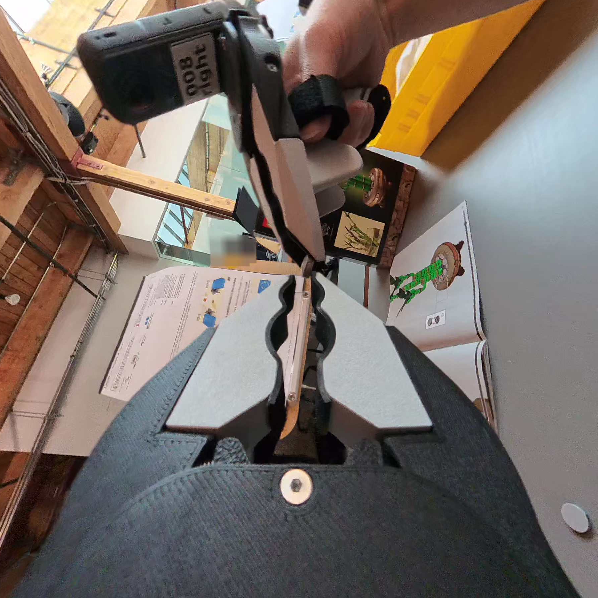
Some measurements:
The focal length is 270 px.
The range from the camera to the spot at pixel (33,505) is 456.0 centimeters.
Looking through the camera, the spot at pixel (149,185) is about 304.9 centimeters away.
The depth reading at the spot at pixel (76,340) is 392.0 centimeters.
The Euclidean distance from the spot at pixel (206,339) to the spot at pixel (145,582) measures 5.9 centimeters.
